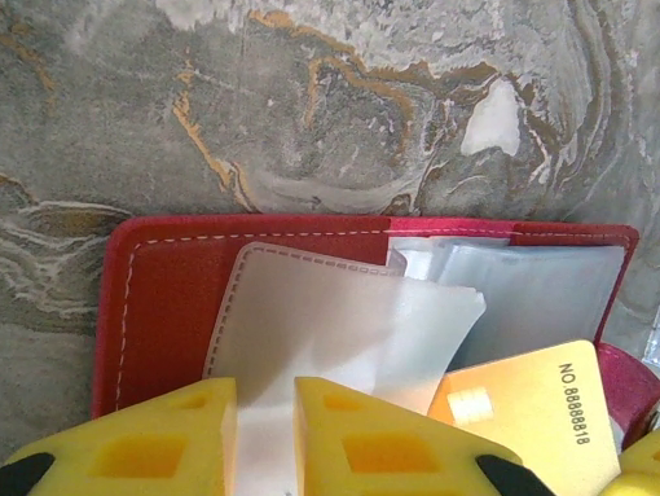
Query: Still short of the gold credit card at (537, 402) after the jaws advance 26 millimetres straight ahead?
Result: no
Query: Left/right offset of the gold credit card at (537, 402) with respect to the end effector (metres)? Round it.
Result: Probably 0.06 metres to the right.
